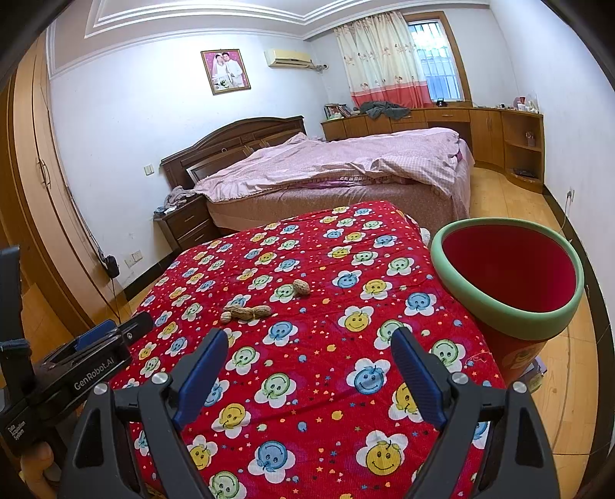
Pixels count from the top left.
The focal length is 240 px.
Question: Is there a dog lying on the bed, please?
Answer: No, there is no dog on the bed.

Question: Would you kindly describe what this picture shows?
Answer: The picture shows a bedroom with a pink-covered bed, wooden furniture and a red bin with a green rim, seen beyond black gripper fingers above a red cloth printed with smiling flowers and holding a few small tan objects.

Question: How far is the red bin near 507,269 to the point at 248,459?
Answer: ~474 millimeters

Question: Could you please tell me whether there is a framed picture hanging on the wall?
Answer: Yes, a framed picture of two people hangs on the wall.

